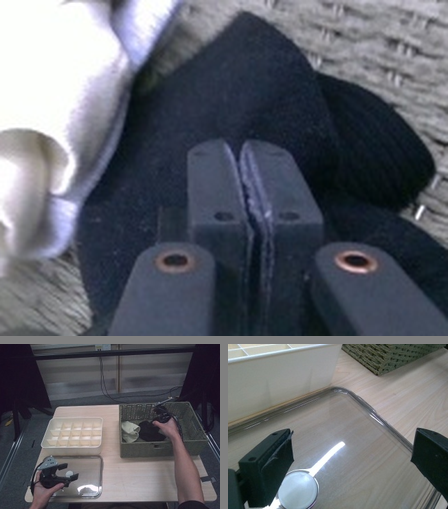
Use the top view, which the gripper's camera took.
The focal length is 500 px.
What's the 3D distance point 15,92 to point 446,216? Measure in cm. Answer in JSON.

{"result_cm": 13.6}

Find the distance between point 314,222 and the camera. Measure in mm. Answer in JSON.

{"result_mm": 82}

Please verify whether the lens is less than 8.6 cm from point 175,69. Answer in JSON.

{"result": false}

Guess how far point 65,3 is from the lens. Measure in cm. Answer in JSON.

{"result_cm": 15.0}

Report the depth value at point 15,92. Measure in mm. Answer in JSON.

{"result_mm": 141}

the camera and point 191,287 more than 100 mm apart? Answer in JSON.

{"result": false}

